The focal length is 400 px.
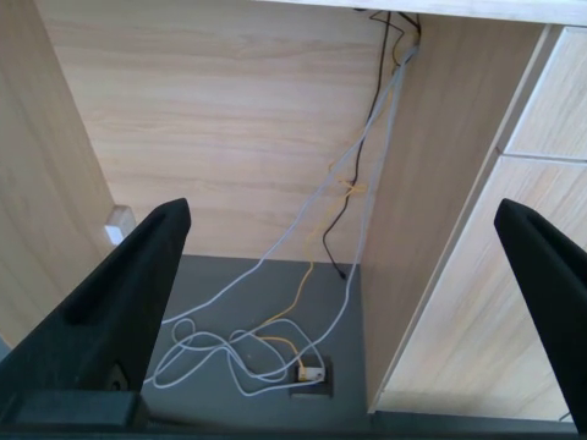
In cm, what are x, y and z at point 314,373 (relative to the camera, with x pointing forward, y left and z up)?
(105.8, -5.7, -40.0)

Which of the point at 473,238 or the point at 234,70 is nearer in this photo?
the point at 473,238

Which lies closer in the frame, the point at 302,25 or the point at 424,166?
the point at 424,166

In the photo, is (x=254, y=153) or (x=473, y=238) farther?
(x=254, y=153)

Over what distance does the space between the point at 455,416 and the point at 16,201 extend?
101.0 cm

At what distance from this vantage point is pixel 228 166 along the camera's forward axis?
1.060 meters

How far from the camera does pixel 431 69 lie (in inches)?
26.09

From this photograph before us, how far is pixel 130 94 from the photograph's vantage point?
94.4 centimetres

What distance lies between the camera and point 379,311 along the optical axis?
3.069 feet

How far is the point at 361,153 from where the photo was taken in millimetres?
983

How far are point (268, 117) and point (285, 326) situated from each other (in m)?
0.567

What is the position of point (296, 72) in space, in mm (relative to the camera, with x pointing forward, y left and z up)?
(870, -8, 307)

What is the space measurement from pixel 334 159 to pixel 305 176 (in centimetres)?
9.3

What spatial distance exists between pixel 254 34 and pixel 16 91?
0.451 metres

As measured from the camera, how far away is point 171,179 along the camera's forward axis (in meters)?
1.108

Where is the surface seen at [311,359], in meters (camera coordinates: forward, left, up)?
(1.082, -0.049, -0.373)

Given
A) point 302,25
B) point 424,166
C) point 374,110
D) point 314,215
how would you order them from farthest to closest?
point 314,215
point 374,110
point 302,25
point 424,166

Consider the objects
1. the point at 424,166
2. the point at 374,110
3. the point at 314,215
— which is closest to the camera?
the point at 424,166

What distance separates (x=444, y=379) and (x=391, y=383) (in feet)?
0.338

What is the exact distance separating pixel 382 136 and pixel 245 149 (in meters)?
0.330

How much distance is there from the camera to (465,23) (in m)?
0.540

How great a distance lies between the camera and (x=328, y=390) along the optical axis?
1.036 metres

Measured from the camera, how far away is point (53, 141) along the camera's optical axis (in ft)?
2.962
